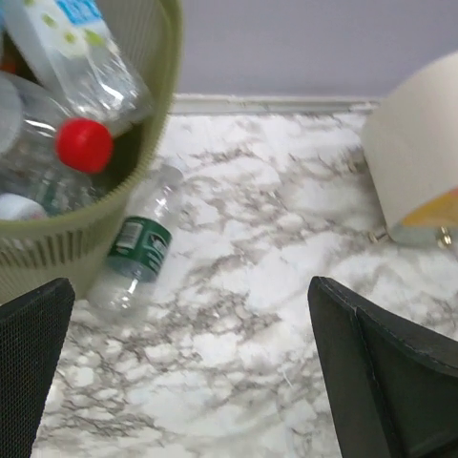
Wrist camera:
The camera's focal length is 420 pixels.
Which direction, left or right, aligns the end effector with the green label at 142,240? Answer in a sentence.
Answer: Relative to the end effector, the green label at 142,240 falls on the left.
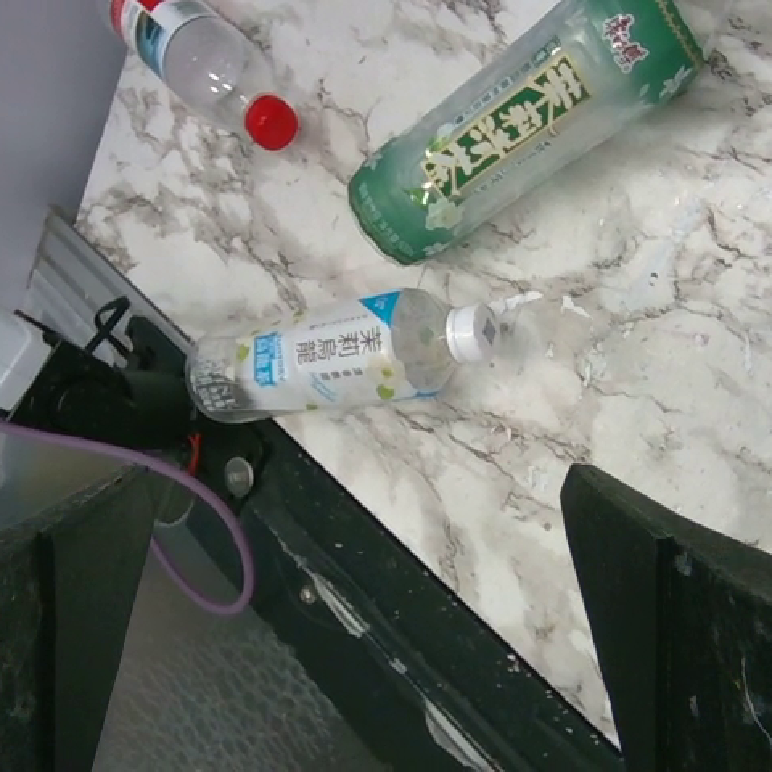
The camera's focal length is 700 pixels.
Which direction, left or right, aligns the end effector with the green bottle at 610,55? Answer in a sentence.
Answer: Relative to the end effector, the green bottle at 610,55 falls on the right.
